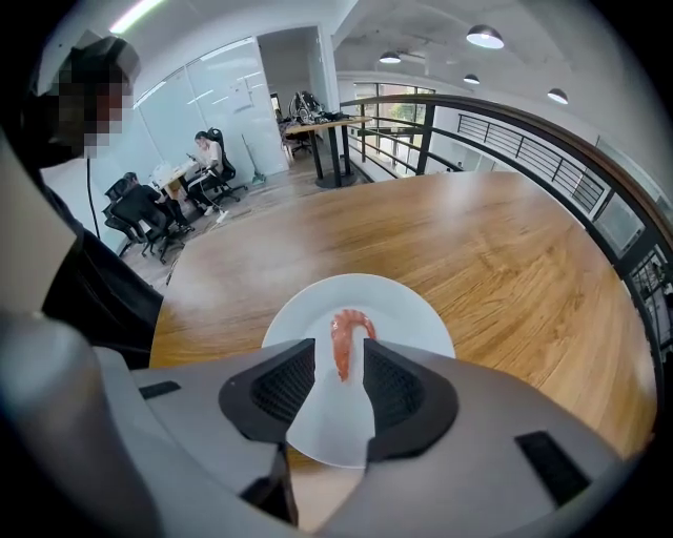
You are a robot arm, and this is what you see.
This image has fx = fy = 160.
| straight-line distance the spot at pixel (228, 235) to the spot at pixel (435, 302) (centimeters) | 30.2 |
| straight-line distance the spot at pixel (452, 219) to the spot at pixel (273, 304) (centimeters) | 25.8 |
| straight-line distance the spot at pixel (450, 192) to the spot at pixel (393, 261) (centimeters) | 20.9 |
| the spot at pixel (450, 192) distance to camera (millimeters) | 238 |
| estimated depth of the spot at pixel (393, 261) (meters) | 0.165 |
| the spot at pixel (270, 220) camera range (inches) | 9.5 |
